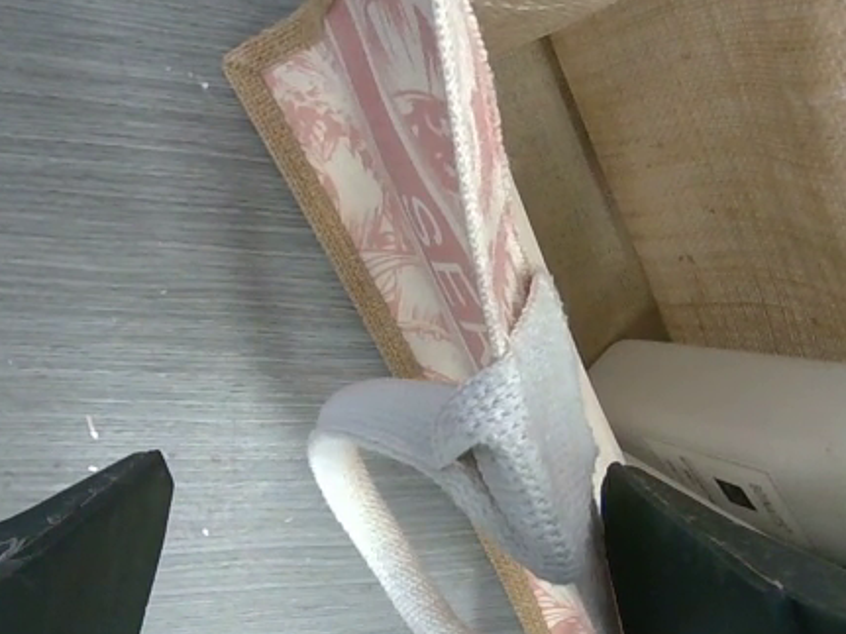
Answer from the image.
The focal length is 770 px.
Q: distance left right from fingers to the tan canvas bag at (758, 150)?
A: Right 11.6 cm
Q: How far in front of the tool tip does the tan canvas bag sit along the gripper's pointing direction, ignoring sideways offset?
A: ~12.8 cm
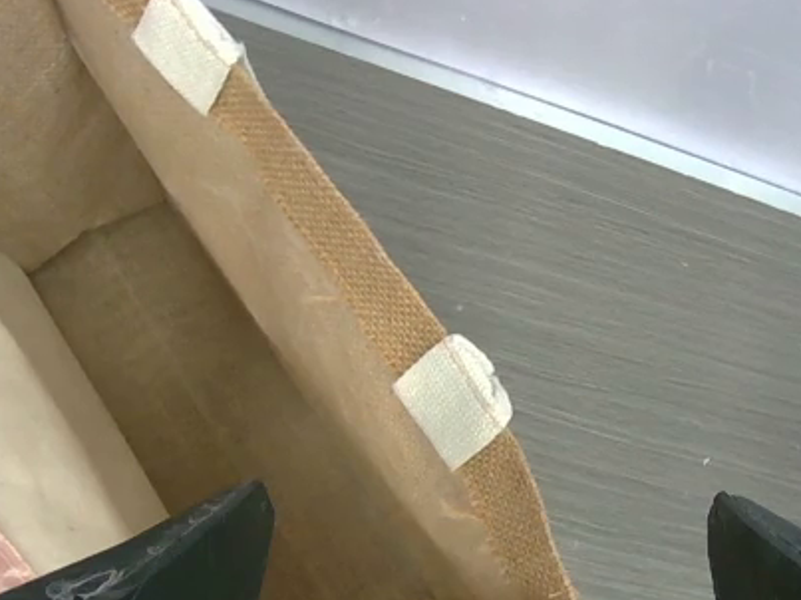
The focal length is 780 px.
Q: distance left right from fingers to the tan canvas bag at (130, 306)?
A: Left 22.5 cm
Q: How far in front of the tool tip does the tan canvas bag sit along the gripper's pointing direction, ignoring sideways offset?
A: ~27.0 cm
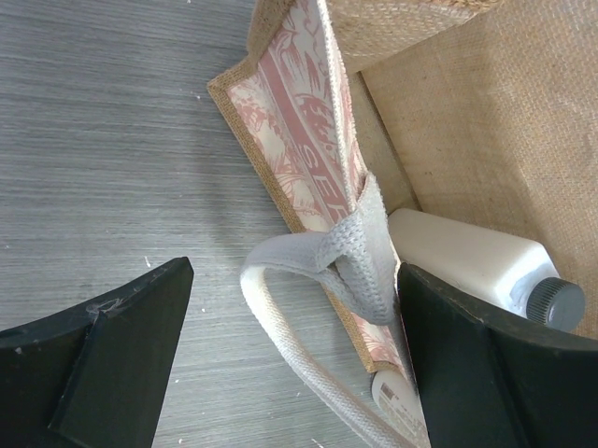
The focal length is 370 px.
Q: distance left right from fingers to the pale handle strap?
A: Right 2.0 cm
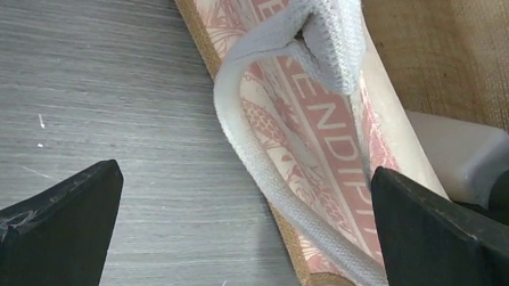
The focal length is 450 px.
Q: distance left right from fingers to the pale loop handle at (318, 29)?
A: Right 2.0 cm
